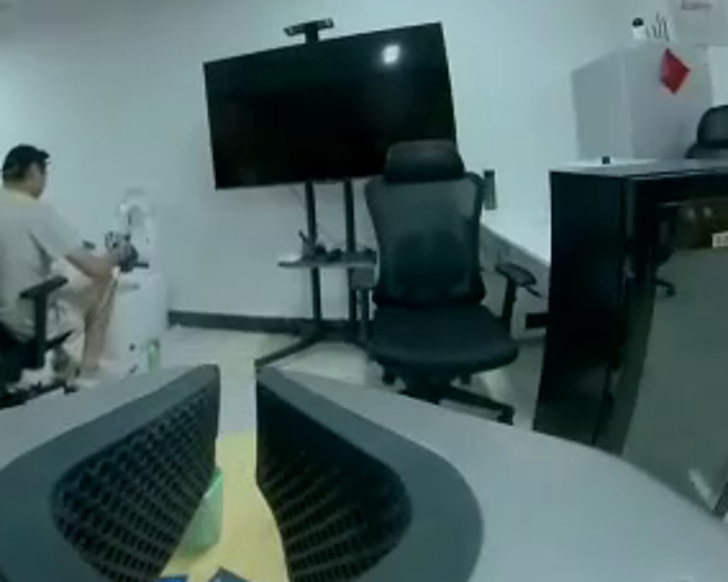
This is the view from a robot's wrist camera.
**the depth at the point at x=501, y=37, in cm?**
Around 323 centimeters

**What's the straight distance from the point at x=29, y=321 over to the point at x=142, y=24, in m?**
Around 3.41 meters

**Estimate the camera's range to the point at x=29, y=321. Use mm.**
Around 1832 millimeters

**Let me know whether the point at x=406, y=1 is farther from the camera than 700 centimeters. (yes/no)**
No

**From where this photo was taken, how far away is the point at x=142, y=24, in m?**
Around 3.01 meters

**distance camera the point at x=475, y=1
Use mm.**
Around 3124 millimeters

